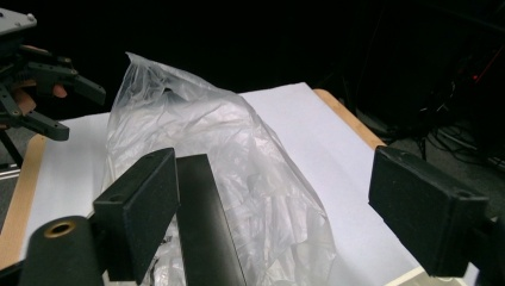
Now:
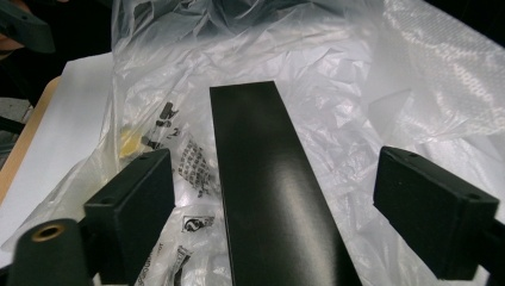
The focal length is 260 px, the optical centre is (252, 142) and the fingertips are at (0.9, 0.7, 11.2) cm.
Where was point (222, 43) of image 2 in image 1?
[174, 122]
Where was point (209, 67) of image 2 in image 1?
[165, 137]
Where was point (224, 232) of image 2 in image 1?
[178, 245]
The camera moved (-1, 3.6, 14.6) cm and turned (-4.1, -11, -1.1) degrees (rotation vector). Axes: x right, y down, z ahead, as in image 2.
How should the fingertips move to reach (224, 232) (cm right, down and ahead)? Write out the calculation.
In image 1: (178, 245)
Lens distortion: small
Corrected for the turn = (178, 245) rotated by (4.1, 11, 1.1) degrees = (229, 220)
Parallax in y = 220 - 232 = -12 px
Pixels from centre = 220 - 142 = 78 px
Depth = (focal length * move down - pixels from centre * move ahead) / parallax = (260 * 3.6 - 78 * 14.6) / (-12) = (936 - 1138.8) / (-12) = -202.8 / (-12) = 16.9 cm
Right of the camera = (x - centre x) * depth / focal length = (224 - 252) * 16.9 / 260 = -1.8 cm
Down from the camera = (y - centre y) * depth / focal length = (232 - 142) * 16.9 / 260 = 5.8 cm
From the fingertips = (right, down, depth) - fingertips = (-1.8, 5.8, 16.9) - (0.9, 0.7, 11.2) = (-2.7, 5.1, 5.7) cm
Between the fingers? no
